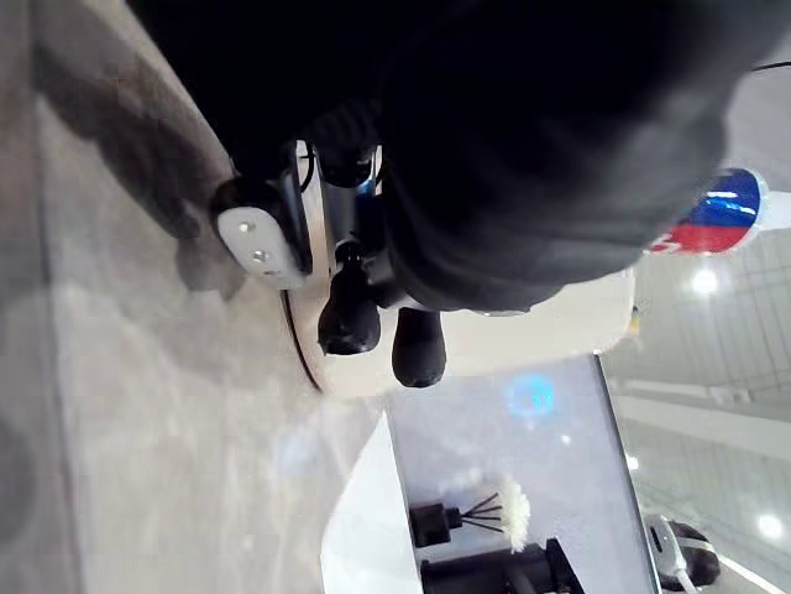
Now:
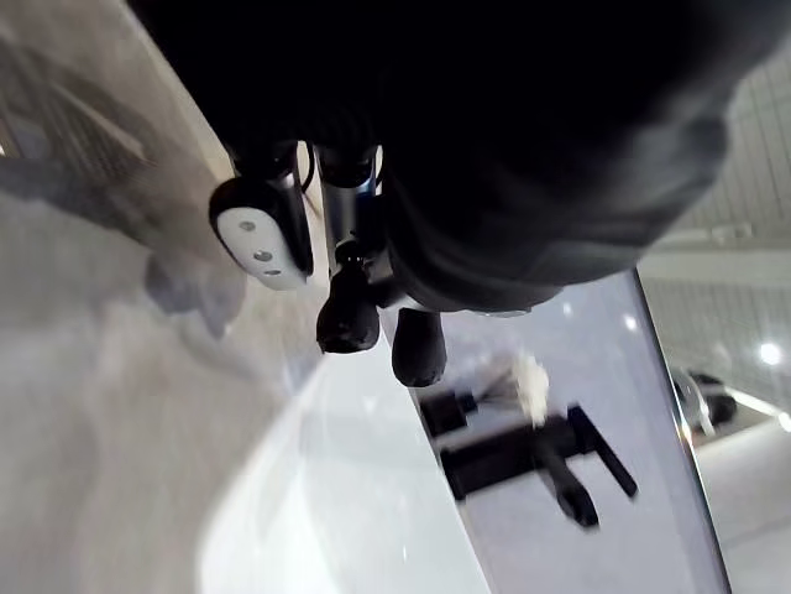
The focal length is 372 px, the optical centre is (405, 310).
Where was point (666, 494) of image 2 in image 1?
out of view
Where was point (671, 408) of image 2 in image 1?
[645, 564]
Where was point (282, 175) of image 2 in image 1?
on the gripper
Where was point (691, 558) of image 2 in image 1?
out of view
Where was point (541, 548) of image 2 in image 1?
out of view
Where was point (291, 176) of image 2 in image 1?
on the gripper
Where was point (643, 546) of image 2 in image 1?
out of view
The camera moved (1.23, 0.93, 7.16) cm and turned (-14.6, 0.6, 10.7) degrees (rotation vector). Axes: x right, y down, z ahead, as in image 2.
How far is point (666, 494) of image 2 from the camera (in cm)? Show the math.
Same point in image 1: out of view, so can't triangulate
Estimated depth ≈ 48.2 cm
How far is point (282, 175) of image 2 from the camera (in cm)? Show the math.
Same point in image 1: it moves with the camera, so can't triangulate
Estimated depth ≈ 9.5 cm
